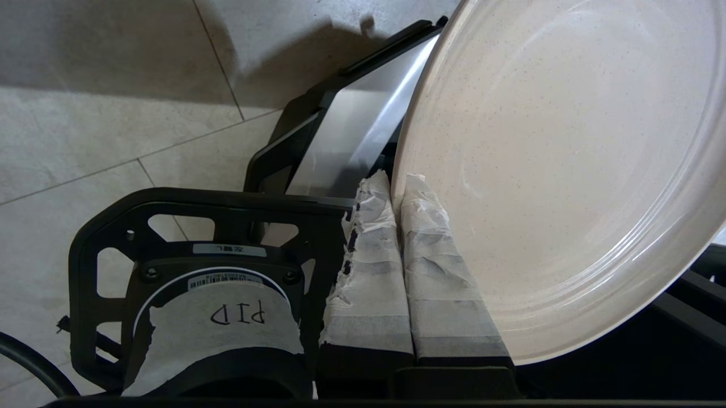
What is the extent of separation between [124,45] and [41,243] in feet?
1.177

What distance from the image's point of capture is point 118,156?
1.927 feet

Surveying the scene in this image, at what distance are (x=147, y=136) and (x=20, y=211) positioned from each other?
0.743 feet

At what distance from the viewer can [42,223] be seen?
59.4 centimetres

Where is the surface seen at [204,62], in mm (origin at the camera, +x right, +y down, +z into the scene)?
(-246, -225, 567)

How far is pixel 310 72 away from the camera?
628 millimetres

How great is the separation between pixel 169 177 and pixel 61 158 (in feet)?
0.493

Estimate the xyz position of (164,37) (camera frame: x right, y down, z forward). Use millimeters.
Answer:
(-290, -250, 534)

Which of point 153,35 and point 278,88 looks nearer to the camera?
point 153,35

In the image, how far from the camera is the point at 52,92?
0.520m

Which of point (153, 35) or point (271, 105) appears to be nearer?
point (153, 35)

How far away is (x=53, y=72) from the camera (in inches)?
20.08

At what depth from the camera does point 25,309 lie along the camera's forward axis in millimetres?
648

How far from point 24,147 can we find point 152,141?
168 mm

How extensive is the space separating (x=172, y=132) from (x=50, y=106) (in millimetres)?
159

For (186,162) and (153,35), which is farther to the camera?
(186,162)

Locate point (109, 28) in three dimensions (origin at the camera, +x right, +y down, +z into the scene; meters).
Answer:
(-0.353, -0.250, 0.508)

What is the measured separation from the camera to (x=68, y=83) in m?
0.521

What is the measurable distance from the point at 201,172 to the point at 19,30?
0.289 metres

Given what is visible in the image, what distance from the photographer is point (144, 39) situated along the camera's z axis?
1.730 feet

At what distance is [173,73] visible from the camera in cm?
55.9
